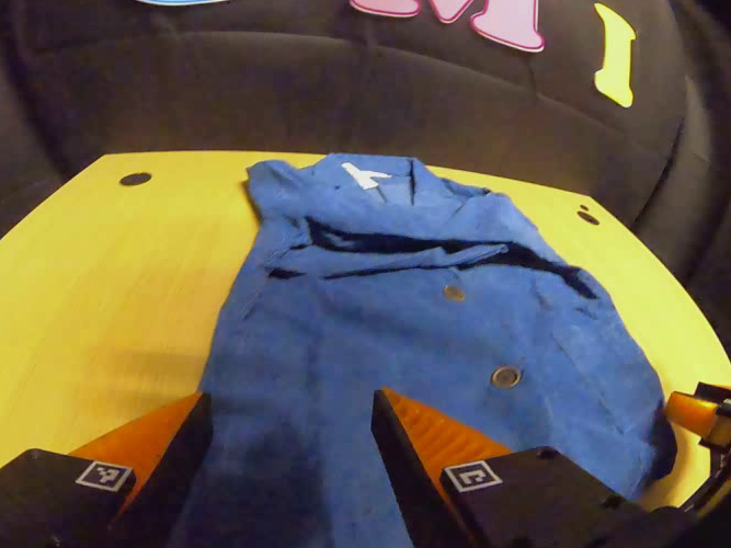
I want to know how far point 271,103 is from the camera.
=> Depth: 0.52 m.
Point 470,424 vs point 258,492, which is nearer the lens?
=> Point 258,492 sits closer.
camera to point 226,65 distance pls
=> Estimated at 0.44 m.
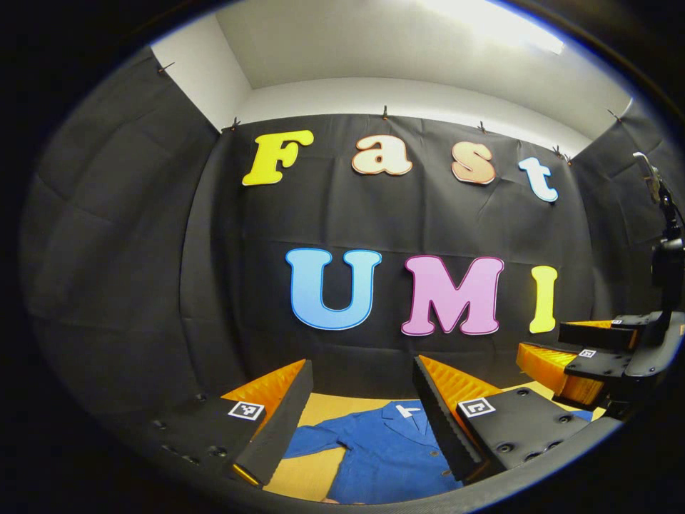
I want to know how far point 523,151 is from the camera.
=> Depth: 0.80 m.
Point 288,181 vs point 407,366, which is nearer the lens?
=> Point 407,366 sits closer.
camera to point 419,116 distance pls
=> Estimated at 0.98 m.
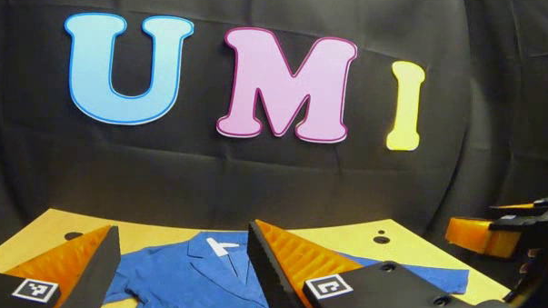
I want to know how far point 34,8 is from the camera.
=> Depth: 0.46 m.
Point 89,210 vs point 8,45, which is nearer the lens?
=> Point 8,45 sits closer.
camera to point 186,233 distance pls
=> Estimated at 0.80 m.
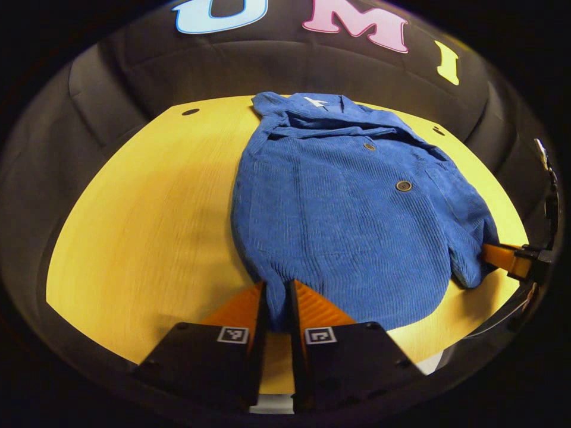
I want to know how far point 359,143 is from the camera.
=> Depth: 0.30 m.
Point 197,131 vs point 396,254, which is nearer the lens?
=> Point 396,254 sits closer.
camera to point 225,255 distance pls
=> Estimated at 0.18 m.
